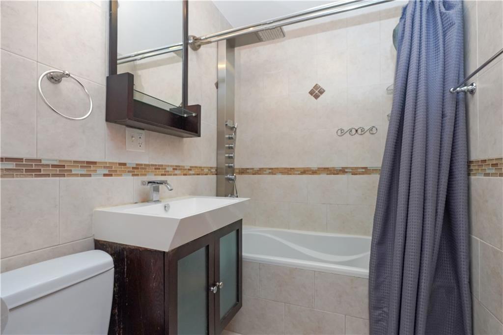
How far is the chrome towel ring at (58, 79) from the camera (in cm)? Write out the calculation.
Edges: (40, 75), (90, 115)
Actual size ≈ 23.8 cm
Size in pixels = sqrt((90 - 40)^2 + (115 - 75)^2) = 64 px
Focal length ≈ 220 px
Distance = focal length * actual size / size in pixels = 220 * 23.8 / 64 = 81.8 cm
